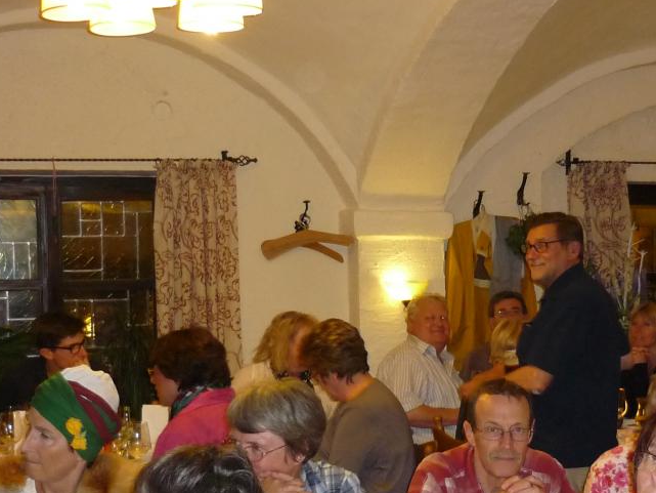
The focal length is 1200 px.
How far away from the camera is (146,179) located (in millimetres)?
8531

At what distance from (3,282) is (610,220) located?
4520mm

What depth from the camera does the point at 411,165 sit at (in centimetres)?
797

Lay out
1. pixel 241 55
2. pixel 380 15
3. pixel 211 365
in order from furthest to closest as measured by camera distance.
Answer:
pixel 241 55 → pixel 380 15 → pixel 211 365

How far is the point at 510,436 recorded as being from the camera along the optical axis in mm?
3539

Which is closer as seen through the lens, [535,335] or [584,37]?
[535,335]

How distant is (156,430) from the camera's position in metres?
5.77

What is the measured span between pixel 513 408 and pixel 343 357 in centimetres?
153

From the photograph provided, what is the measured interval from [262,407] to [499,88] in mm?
5468

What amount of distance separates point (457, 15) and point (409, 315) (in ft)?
6.48

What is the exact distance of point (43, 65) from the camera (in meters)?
8.20

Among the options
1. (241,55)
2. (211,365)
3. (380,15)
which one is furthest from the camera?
(241,55)

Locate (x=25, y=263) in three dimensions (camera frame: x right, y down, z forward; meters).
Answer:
(-2.07, 0.13, 8.42)

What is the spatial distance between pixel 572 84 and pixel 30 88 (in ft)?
12.7

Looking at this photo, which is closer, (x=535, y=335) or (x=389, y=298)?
(x=535, y=335)

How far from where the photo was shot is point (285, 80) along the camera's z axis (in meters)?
8.09

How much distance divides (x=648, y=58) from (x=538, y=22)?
229 centimetres

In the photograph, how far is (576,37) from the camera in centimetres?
805

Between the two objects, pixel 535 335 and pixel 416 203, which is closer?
pixel 535 335

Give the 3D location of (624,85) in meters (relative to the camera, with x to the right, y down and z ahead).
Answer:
(2.31, -1.25, 9.33)

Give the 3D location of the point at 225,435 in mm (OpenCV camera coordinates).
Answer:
(-373, 687, 4384)

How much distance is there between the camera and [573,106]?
9.26m

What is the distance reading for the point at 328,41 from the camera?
7.19 metres
